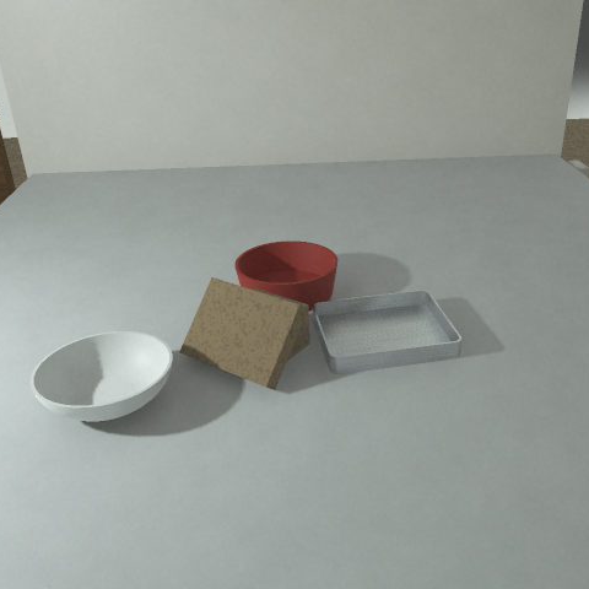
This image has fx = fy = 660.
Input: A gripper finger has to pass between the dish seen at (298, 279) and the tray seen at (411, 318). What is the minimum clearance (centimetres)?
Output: 1.4 cm
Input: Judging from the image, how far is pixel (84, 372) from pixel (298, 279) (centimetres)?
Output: 30.1 cm
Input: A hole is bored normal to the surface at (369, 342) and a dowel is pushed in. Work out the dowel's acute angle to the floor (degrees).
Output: 90 degrees
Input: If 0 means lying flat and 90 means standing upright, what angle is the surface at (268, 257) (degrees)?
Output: 80 degrees
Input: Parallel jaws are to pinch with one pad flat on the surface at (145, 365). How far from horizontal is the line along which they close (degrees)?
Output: 48 degrees
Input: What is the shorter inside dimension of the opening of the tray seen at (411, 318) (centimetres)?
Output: 11.9 cm
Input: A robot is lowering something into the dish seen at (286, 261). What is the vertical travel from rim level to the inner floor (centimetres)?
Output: 3.8 cm
